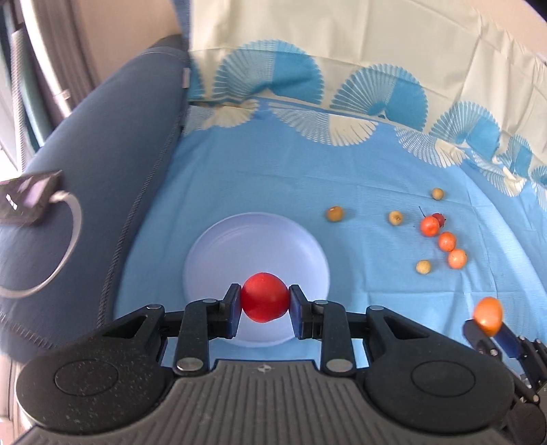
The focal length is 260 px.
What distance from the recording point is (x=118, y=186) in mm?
317

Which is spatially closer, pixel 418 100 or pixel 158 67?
pixel 158 67

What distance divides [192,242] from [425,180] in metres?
0.488

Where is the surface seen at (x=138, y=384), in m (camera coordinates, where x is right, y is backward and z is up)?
(-0.031, -0.048, -0.038)

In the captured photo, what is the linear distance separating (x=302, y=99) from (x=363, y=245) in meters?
0.373

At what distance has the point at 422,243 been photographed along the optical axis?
394 mm

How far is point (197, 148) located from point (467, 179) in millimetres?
627

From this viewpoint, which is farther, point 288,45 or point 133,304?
point 288,45

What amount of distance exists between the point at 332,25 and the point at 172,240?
0.535m

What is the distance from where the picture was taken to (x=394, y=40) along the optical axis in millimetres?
402

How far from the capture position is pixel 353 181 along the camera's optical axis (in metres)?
0.460

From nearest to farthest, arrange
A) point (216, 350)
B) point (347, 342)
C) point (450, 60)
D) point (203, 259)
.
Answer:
1. point (347, 342)
2. point (216, 350)
3. point (203, 259)
4. point (450, 60)

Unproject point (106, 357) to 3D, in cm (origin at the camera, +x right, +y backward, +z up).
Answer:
(-4.6, -5.5, -3.6)

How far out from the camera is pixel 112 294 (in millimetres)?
291

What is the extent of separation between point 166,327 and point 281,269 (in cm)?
27.0

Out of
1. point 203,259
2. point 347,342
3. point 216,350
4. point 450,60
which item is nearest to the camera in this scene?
point 347,342

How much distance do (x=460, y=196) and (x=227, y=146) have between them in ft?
1.744

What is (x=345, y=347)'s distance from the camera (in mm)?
69

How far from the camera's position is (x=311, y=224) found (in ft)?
1.340

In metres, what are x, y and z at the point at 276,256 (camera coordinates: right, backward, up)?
(0.013, -0.363, -0.040)

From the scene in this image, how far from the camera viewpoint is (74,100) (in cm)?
57.6

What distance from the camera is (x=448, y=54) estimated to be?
1.271 ft
